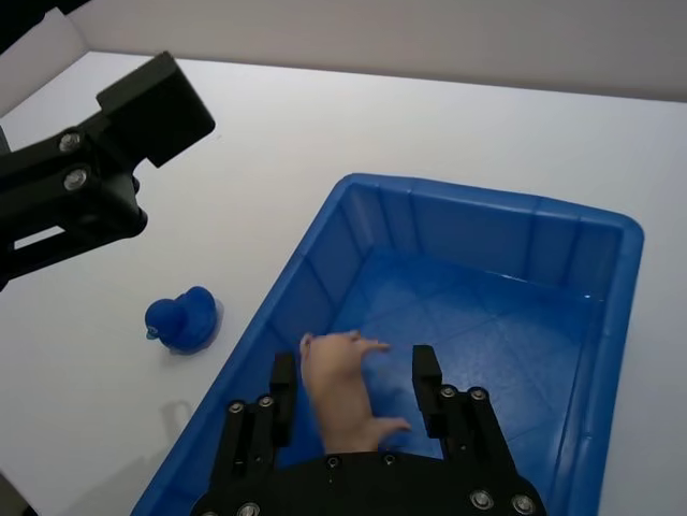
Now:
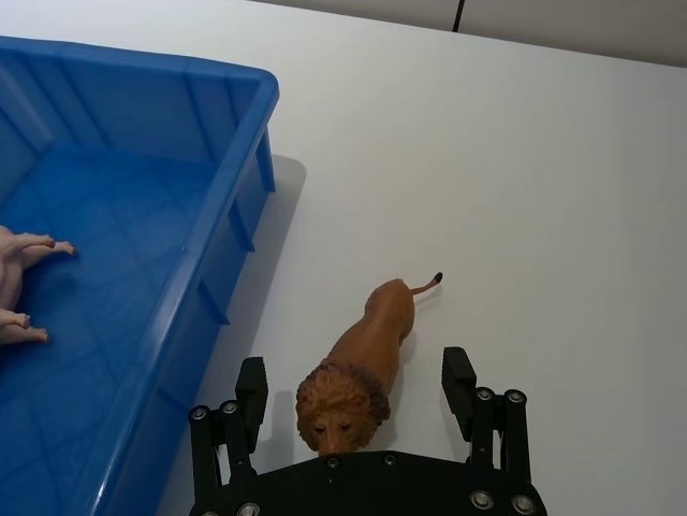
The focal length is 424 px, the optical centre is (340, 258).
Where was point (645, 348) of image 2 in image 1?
out of view
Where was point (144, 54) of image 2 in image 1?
[490, 192]
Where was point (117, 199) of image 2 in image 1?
[435, 310]
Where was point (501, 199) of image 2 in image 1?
out of view
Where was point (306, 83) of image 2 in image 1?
[612, 186]
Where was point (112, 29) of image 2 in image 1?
[404, 127]
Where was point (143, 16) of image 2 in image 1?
[429, 112]
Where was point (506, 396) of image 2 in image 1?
on the gripper
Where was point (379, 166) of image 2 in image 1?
out of view
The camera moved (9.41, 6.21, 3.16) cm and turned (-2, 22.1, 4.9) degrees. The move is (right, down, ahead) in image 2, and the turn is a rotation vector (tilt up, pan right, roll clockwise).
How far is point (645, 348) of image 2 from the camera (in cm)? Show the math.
In image 1: out of view, so can't triangulate
Depth ≈ 22.1 cm
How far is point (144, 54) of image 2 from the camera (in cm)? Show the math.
In image 1: (490, 192)
Lens distortion: small
Corrected for the turn = (490, 192) rotated by (2, -22.1, -4.9) degrees = (315, 175)
Shift in x = 315 - 144 = 171 px
Pixels from centre = 315 - 340 = -25 px
Depth = (focal length * move right - pixels from centre * move ahead) / shift = (424 * 9.41 - (-25) * 3.16) / 171 = (3989.84 - (-79)) / 171 = 4068.84 / 171 = 23.8 cm
